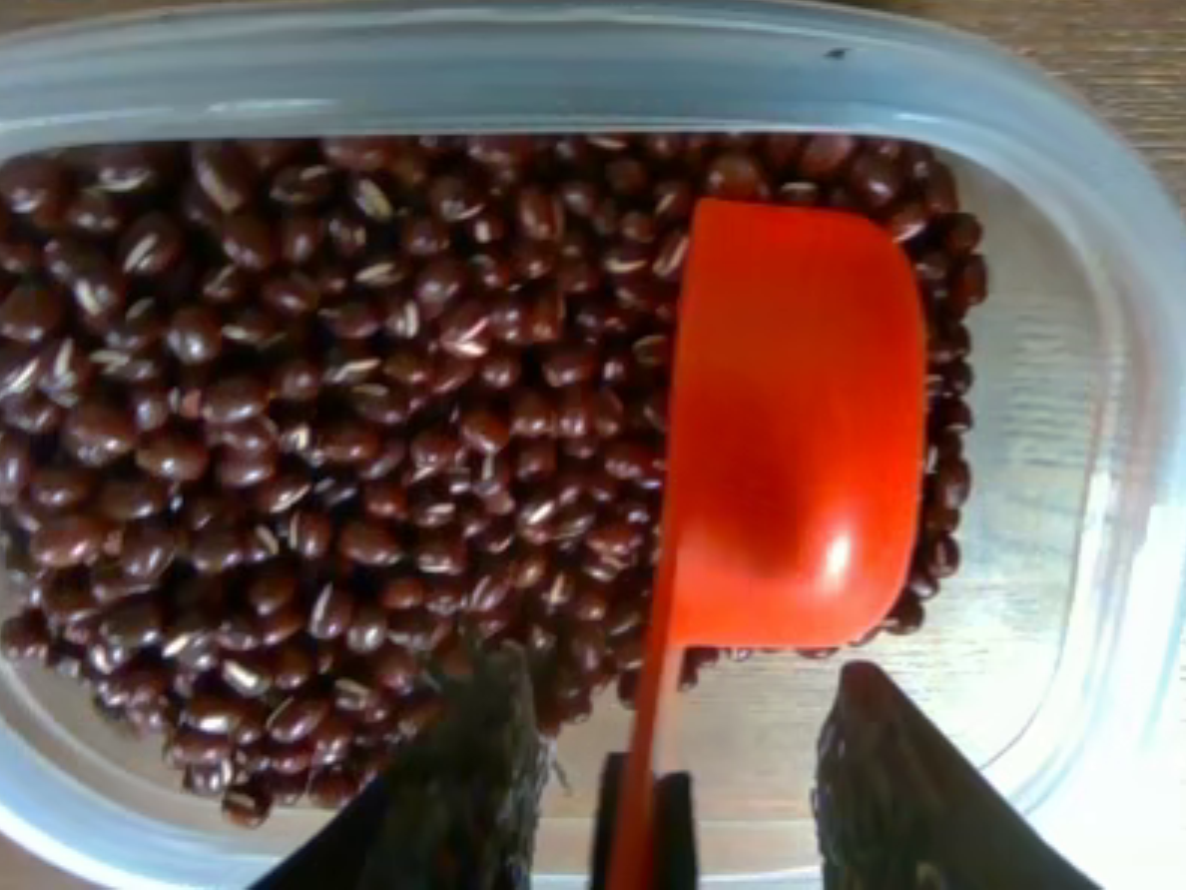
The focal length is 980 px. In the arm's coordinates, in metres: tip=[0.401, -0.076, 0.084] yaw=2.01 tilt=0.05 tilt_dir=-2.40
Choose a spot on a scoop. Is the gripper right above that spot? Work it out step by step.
Scoop: pixel (792, 504)
Spot straight below the gripper: (694, 600)
Offset right in the image ≈ 0.010 m
Offset up in the image ≈ 0.011 m
Image right, in the arm's axes = (cos(yaw), sin(yaw)) = (cos(2.01), sin(2.01)) = (-0.425, 0.905)
Image up, in the arm's axes = (-sin(yaw), cos(yaw)) = (-0.905, -0.425)
Move = offset right · image right + offset up · image up = 0.010 · (-0.425, 0.905) + 0.011 · (-0.905, -0.425) = (-0.014, 0.004) m
Target = tip + move = (0.401, -0.076) + (-0.014, 0.004) = (0.387, -0.072) m
Length of the move = √((-0.014)² + 0.004²) = 0.015 m
Lined up (within 0.02 m)? 0.015 < 0.02, so yes
